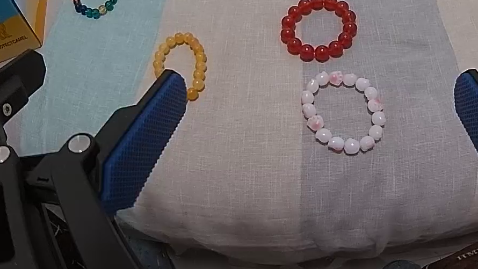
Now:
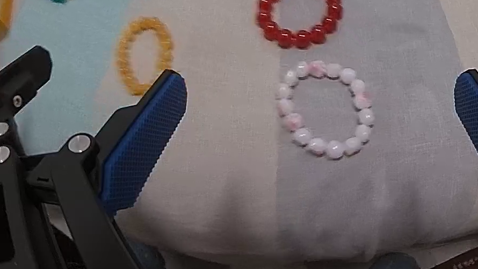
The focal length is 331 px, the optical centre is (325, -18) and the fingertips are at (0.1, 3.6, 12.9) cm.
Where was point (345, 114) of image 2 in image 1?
[360, 116]
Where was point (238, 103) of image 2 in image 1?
[267, 108]
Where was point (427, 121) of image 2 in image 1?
[429, 121]
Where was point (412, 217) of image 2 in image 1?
[418, 209]
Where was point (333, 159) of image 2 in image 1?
[350, 154]
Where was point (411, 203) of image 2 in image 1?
[417, 196]
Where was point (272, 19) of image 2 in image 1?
[295, 35]
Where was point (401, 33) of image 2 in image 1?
[408, 47]
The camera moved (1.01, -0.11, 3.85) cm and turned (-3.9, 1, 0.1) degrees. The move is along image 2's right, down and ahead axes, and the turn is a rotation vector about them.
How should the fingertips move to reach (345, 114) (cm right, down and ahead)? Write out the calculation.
Match in image 1: (360, 116)
Lens distortion: too large to triangulate
Depth ≈ 22.2 cm
Right of the camera ≈ 1.4 cm
Down from the camera ≈ 9.4 cm
Offset = (right, down, depth) - fingertips = (1.4, 9.4, 22.2) - (0.1, 3.6, 12.9) = (1.3, 5.8, 9.3) cm
If I closed now, would that point be between the fingertips? no
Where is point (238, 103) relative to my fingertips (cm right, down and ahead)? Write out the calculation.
Match in image 1: (267, 108)
Lens distortion: too large to triangulate
Depth ≈ 22.2 cm
Right of the camera ≈ -6.2 cm
Down from the camera ≈ 8.7 cm
Offset = (right, down, depth) - fingertips = (-6.2, 8.7, 22.2) - (0.1, 3.6, 12.9) = (-6.3, 5.1, 9.3) cm
If I closed now, would that point be between the fingertips? no
